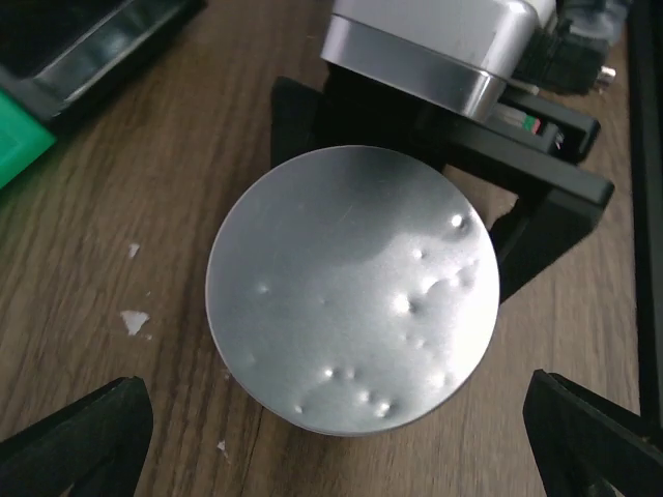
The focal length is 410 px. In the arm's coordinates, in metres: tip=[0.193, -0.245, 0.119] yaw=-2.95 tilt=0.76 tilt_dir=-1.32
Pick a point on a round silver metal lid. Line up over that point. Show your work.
Round silver metal lid: at (353, 295)
Spot straight below the gripper: (341, 398)
Gap right in the picture ≈ 0.004 m
Gap up in the picture ≈ 0.028 m
Picture right, in the arm's axes = (cos(yaw), sin(yaw)) = (cos(-2.95), sin(-2.95)) = (-0.982, -0.190)
Picture up, in the arm's axes = (-sin(yaw), cos(yaw)) = (0.190, -0.982)
Move = gap right × picture right + gap up × picture up = 0.004 × (-0.982, -0.190) + 0.028 × (0.190, -0.982) = (0.001, -0.028) m
New position = tip + move = (0.193, -0.245) + (0.001, -0.028) = (0.194, -0.273) m
Distance to move = √(0.001² + (-0.028)²) = 0.028 m
Lined up already (within 0.02 m)? 0.028 ≥ 0.02, so no
